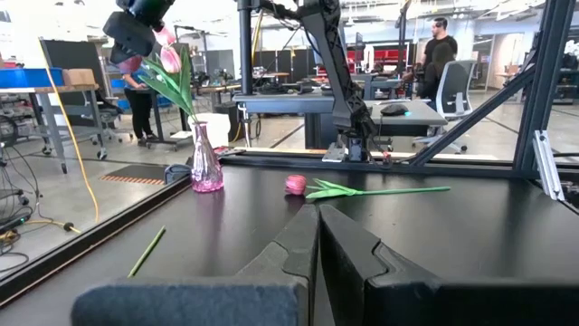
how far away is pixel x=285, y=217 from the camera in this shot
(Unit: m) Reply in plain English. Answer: The distance between the lens and pixel x=285, y=217 is 0.50 metres.
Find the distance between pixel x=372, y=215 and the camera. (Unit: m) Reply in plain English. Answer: The depth of pixel x=372, y=215 is 0.50 metres.
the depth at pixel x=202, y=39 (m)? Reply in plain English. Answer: From the lens, pixel x=202, y=39 is about 4.84 metres away.
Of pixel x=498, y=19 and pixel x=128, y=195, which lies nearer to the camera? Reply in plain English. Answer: Between pixel x=498, y=19 and pixel x=128, y=195, the one closer to the camera is pixel x=128, y=195.
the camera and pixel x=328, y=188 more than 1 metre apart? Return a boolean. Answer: False
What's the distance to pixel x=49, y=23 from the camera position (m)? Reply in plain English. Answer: Pixel x=49, y=23 has a depth from the camera of 4.67 metres.
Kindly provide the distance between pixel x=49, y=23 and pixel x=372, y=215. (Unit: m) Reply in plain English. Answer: A straight line from pixel x=49, y=23 to pixel x=372, y=215 would be 6.27 metres long.
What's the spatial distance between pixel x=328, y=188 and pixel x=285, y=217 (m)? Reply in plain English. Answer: The distance separating pixel x=328, y=188 and pixel x=285, y=217 is roughly 0.14 metres.
